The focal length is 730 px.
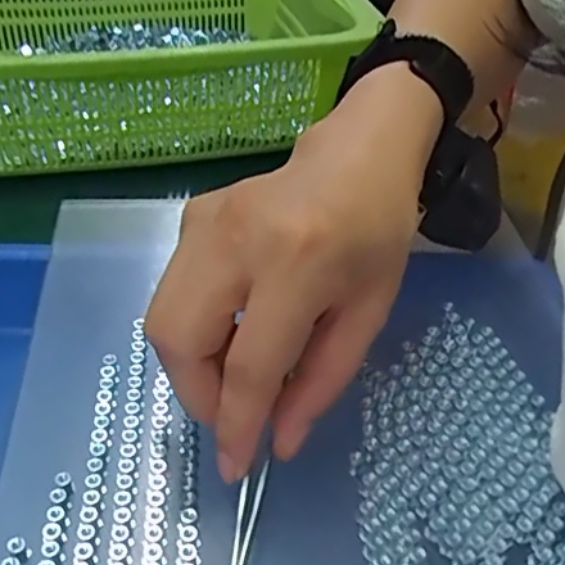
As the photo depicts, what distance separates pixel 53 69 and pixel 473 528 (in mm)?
333

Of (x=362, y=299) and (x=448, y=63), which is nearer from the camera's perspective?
(x=362, y=299)

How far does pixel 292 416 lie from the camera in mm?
239

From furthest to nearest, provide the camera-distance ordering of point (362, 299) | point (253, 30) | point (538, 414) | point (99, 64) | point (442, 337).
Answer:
point (253, 30), point (99, 64), point (442, 337), point (538, 414), point (362, 299)

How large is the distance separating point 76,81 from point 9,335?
16.2 centimetres

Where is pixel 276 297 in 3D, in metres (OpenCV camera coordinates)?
(-0.002, 0.005, 0.220)

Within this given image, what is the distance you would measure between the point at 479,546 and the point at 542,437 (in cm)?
5.4

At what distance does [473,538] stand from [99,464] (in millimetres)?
124

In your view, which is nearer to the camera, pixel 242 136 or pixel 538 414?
pixel 538 414

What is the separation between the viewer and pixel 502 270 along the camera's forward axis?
1.179 ft

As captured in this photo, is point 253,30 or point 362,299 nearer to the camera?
point 362,299

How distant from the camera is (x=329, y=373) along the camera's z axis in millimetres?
243

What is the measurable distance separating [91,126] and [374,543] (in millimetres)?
335

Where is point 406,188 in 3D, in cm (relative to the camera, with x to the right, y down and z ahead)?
(4.5, -3.4, 27.1)

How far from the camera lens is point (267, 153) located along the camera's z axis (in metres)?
0.514

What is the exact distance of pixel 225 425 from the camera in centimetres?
22.8

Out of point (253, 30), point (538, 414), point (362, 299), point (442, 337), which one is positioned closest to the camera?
point (362, 299)

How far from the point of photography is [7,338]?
0.361 m

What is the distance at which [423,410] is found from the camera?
0.887 ft

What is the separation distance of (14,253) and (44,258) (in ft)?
0.046

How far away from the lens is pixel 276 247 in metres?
0.222

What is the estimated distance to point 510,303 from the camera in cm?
35.2

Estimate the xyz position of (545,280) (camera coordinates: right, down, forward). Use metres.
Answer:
(0.125, -0.001, 0.356)
